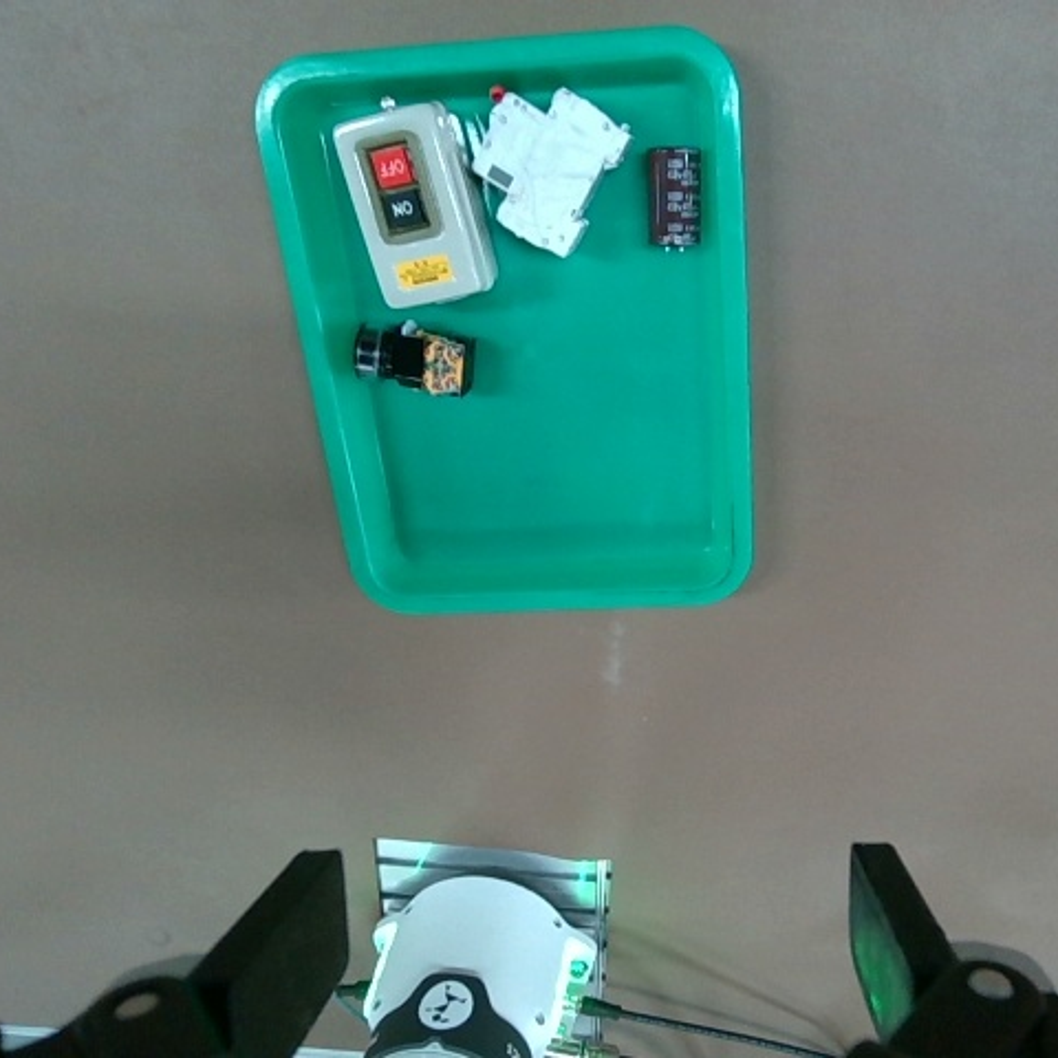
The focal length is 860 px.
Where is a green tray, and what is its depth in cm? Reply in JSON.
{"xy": [589, 479], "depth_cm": 55.8}
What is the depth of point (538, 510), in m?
0.568
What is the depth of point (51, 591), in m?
0.614
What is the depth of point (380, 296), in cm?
51.4
